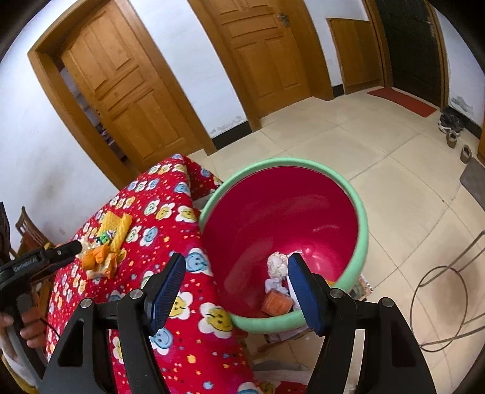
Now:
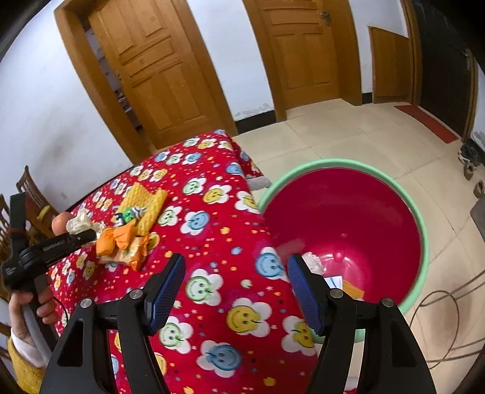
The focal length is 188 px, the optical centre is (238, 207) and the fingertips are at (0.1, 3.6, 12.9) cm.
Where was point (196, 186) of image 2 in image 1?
[153, 207]
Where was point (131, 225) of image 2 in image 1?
[105, 244]
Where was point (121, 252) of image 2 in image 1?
[99, 266]
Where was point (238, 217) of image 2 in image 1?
[176, 227]
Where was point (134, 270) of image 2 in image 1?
[109, 279]
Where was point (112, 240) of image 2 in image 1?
[92, 258]
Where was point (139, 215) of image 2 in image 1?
[112, 237]
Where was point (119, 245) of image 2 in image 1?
[97, 261]
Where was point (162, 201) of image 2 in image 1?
[129, 223]
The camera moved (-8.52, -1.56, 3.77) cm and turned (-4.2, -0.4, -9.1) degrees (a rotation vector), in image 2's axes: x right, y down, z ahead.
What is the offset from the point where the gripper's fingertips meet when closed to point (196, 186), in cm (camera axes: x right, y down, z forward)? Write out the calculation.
Same point in image 1: (153, 207)
Lens distortion: too large to triangulate
Depth by eye ≈ 27.5 cm
Right of the camera = (x − centre x) × depth ÷ focal length = (196 − 238) × 27.5 ÷ 188 = -6.1 cm
Down from the camera = (y − centre y) × depth ÷ focal length = (186 − 207) × 27.5 ÷ 188 = -3.1 cm
Offset = (right, down, depth) − fingertips = (-6.1, -3.1, 27.5) − (0.1, 3.6, 12.9) = (-6.2, -6.7, 14.6) cm
Between the fingers? no
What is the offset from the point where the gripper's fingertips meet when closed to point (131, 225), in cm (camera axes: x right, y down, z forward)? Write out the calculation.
Same point in image 1: (105, 244)
Lens distortion: too large to triangulate
Depth by eye ≈ 21.4 cm
Right of the camera ≈ -13.9 cm
Down from the camera ≈ 2.3 cm
Offset = (right, down, depth) − fingertips = (-13.9, 2.3, 21.4) − (0.1, 3.6, 12.9) = (-14.0, -1.3, 8.5) cm
Between the fingers? no
